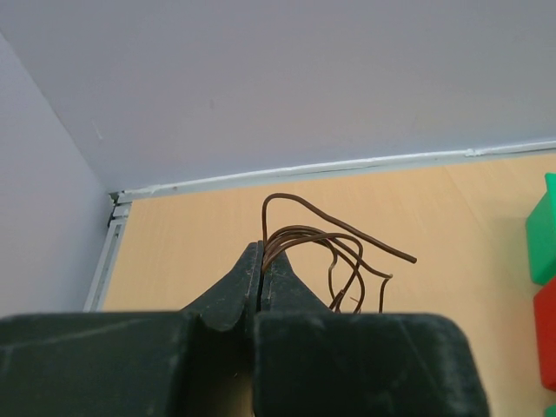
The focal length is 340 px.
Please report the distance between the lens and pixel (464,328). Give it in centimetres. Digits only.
36.8

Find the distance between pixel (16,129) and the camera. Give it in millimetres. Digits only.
388

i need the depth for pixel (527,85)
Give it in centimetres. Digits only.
48.8

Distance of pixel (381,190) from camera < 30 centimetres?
No

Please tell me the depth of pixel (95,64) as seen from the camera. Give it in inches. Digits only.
16.6

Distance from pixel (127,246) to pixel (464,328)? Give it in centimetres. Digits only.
44.1

